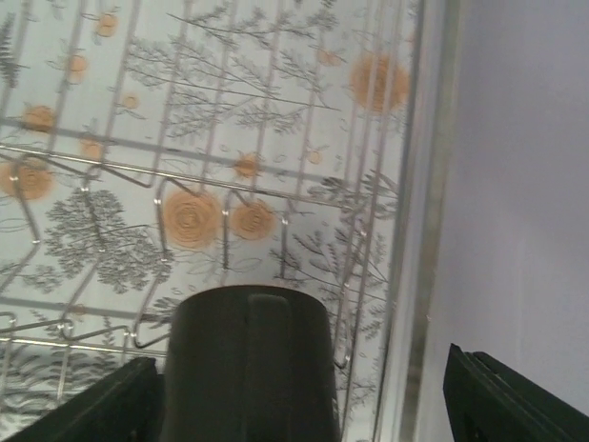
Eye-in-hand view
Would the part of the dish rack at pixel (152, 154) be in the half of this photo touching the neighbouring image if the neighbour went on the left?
yes
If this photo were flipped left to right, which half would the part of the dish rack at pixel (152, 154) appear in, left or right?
right
